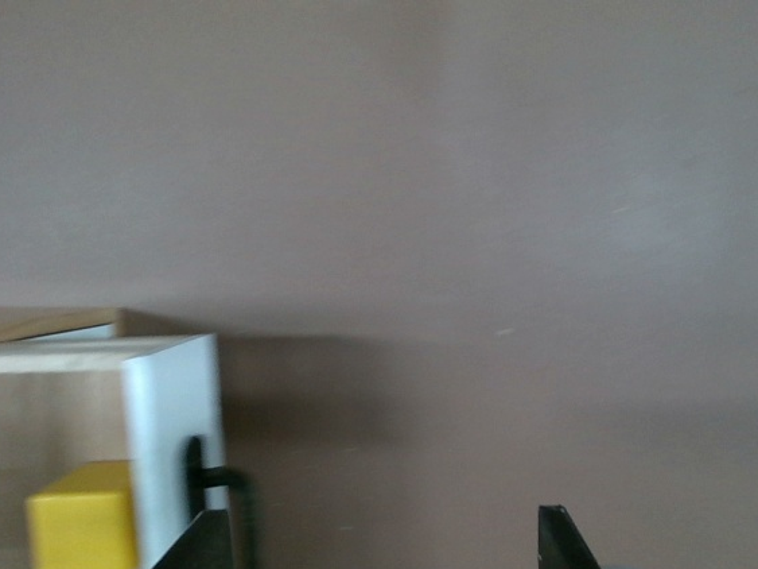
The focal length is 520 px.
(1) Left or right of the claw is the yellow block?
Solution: left
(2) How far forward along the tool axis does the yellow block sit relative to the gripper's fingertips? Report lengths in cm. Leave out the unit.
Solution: 11.4
